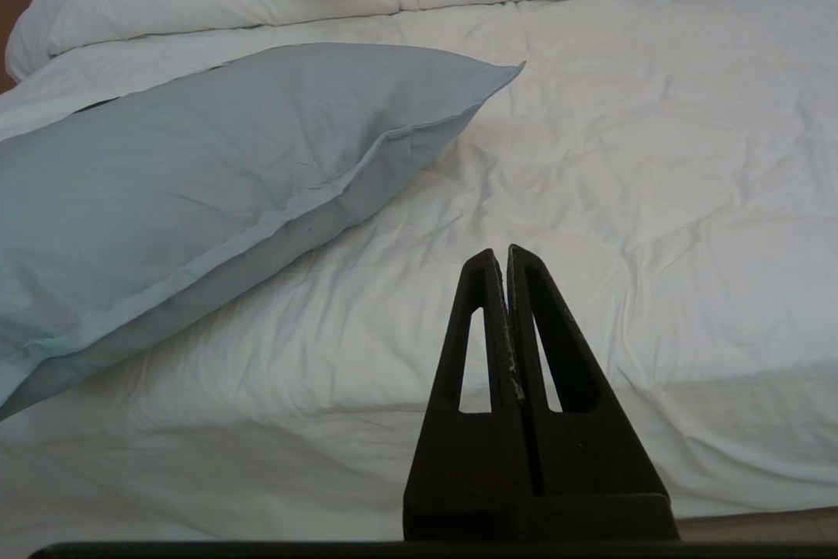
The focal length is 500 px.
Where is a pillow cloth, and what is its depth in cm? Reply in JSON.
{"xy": [143, 206], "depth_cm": 35.1}
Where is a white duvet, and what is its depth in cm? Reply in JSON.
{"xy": [709, 156], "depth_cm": 61.3}
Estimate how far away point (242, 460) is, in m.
0.446
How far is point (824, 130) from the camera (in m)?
0.643
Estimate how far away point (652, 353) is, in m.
0.428
